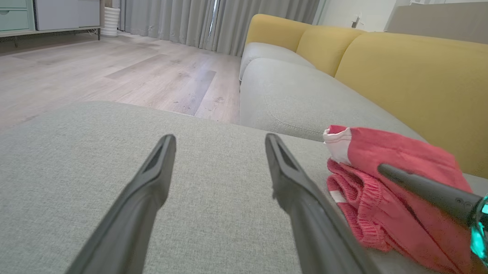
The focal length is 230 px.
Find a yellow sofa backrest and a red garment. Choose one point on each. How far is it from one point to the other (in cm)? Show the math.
Yellow sofa backrest: at (438, 80), depth ≈ 75.3 cm
Red garment: at (396, 222), depth ≈ 20.9 cm
Difference across the image ≈ 64.8 cm
Depth difference = 75.3 - 20.9 = 54.4 cm
Distance = √(difference across the image² + depth difference²) = √(64.8² + 54.4²) = 84.6 cm
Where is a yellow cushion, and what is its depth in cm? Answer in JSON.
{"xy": [324, 42], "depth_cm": 185.1}
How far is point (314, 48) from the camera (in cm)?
203.1
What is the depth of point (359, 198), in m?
0.230
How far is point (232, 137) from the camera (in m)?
0.387
